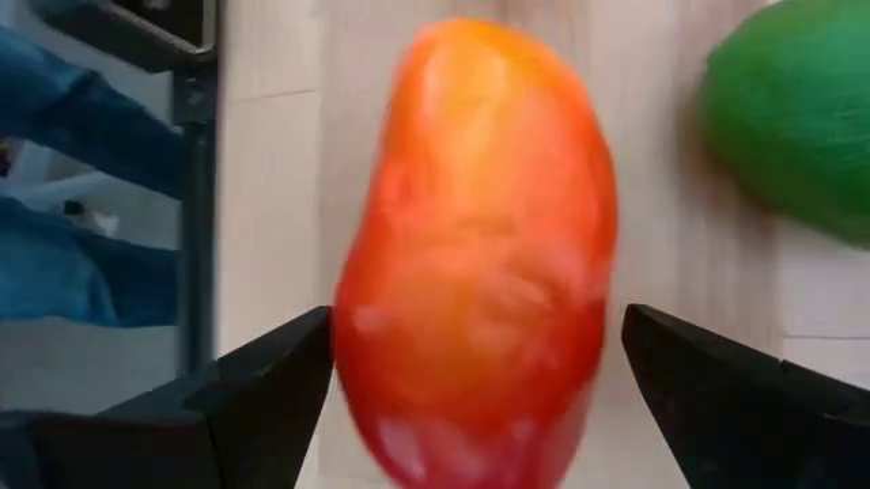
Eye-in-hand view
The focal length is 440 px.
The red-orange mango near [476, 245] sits 1.2in from the gripper's fingertips.
